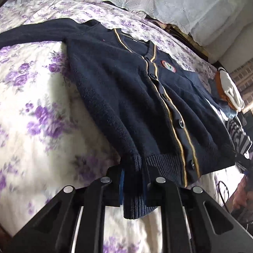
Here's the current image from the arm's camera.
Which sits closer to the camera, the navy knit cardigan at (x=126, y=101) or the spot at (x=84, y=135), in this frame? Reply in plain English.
The spot at (x=84, y=135), it seems.
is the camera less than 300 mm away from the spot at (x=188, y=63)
No
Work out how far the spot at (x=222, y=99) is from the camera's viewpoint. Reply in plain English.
I'd estimate 426 mm.
